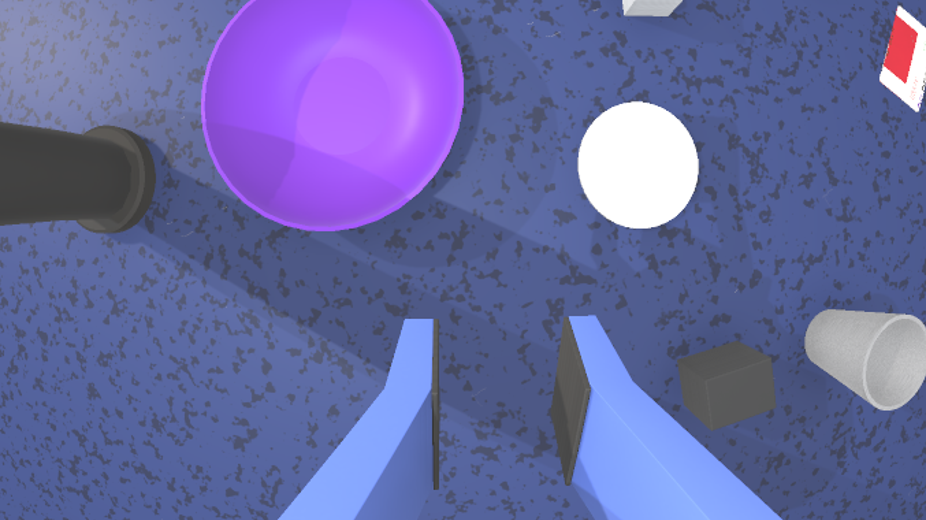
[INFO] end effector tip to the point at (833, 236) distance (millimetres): 426
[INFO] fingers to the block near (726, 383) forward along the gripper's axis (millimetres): 183
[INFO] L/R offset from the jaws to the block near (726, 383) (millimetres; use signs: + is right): 182
